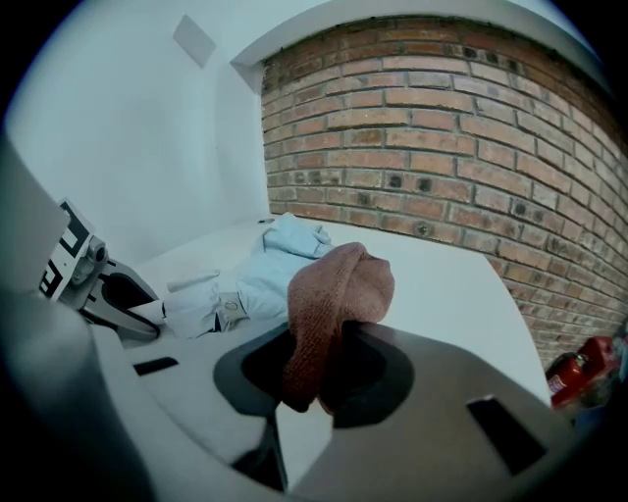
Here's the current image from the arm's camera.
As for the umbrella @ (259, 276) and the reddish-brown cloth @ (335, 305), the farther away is the umbrella.
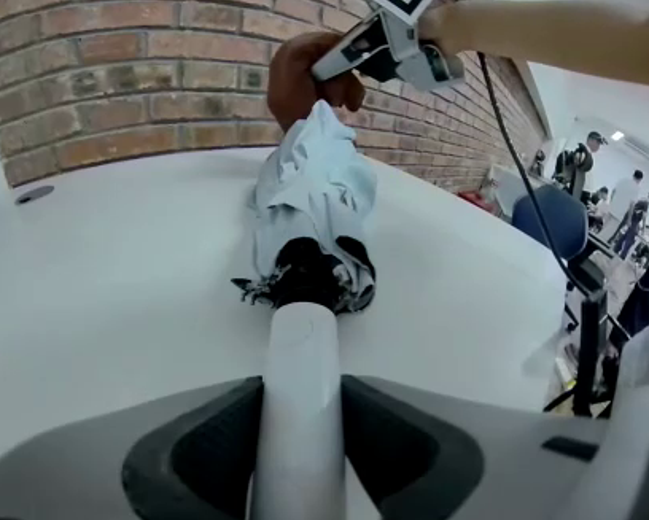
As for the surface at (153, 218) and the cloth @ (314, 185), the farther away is the surface at (153, 218).
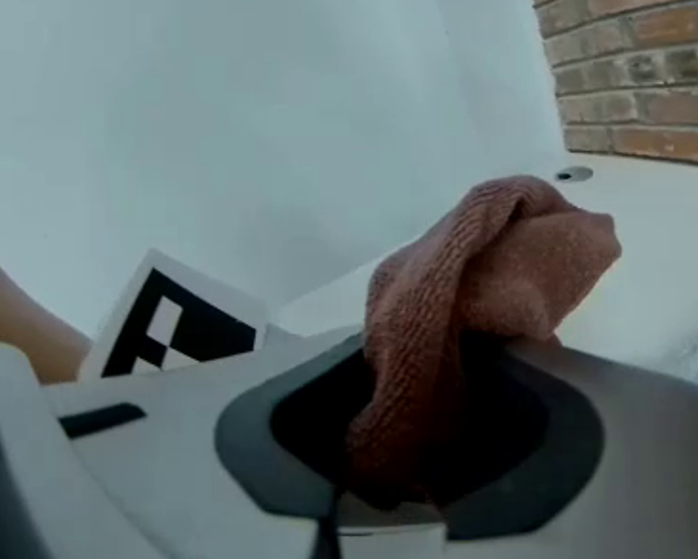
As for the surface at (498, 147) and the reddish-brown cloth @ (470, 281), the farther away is the surface at (498, 147).
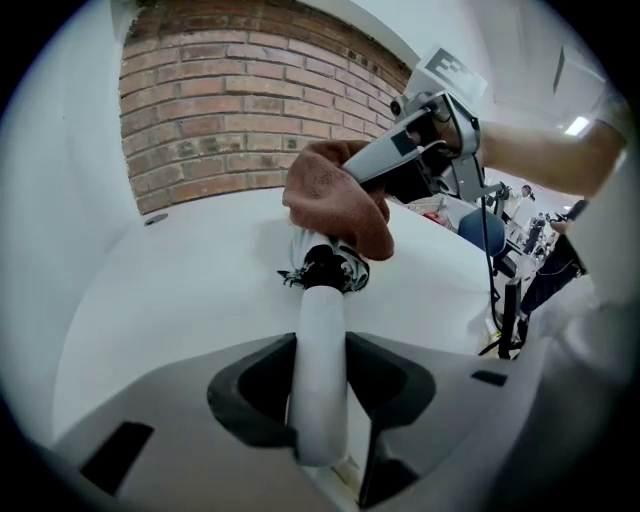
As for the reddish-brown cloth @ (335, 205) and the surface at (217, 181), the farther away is the surface at (217, 181).
